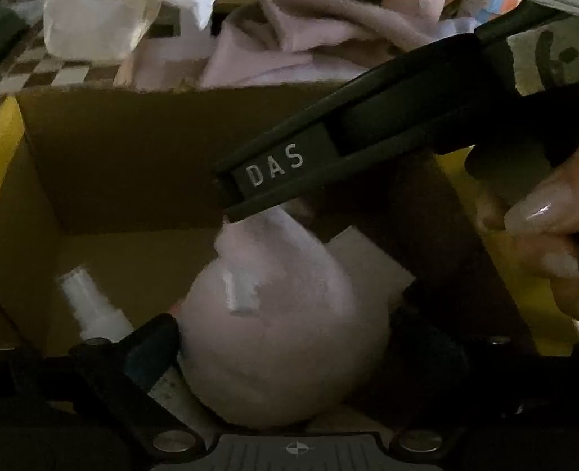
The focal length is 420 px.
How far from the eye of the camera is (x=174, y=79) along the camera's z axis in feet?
1.344

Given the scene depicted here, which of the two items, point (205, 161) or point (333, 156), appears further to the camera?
point (205, 161)

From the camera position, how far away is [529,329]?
14.9cm

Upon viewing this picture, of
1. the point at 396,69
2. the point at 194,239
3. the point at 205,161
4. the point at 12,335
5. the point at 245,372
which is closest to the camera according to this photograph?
the point at 396,69

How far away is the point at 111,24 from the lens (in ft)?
1.008

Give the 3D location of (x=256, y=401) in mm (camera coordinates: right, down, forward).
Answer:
(-9, 47, 111)

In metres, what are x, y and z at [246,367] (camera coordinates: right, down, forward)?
(-0.012, 0.036, 0.110)

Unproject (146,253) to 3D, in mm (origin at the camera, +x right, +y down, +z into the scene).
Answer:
(-96, 13, 270)

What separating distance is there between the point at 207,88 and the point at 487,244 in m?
0.158

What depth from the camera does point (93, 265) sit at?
259 millimetres

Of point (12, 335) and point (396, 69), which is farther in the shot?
point (12, 335)

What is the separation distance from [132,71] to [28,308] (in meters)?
0.283

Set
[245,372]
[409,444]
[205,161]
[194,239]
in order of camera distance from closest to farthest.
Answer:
[409,444] → [245,372] → [205,161] → [194,239]

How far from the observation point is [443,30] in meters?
0.439

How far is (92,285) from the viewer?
15.8 centimetres

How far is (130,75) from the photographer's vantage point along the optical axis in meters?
0.380

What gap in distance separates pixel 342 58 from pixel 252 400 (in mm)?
459

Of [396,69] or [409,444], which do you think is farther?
[396,69]

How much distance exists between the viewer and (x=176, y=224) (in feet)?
0.922

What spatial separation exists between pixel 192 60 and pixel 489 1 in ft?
1.440

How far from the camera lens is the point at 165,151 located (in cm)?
23.1

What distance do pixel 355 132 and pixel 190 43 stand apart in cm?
45.2

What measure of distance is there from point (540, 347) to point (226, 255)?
0.126m
